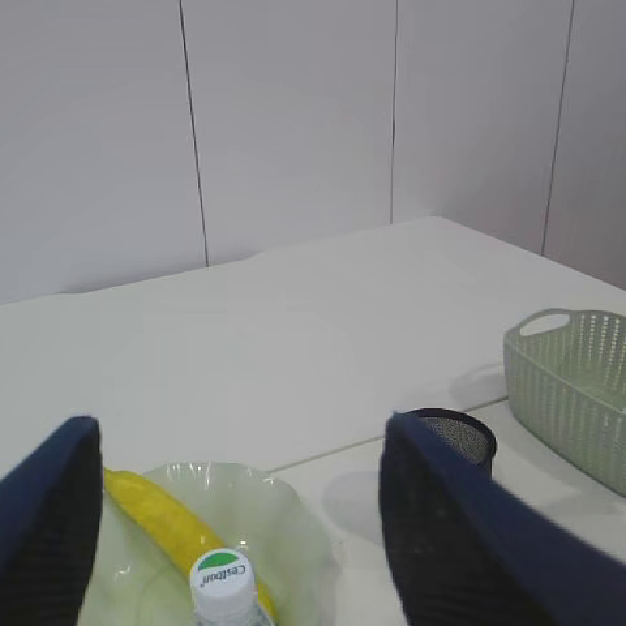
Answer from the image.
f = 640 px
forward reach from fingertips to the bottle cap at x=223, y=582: 5.6 in
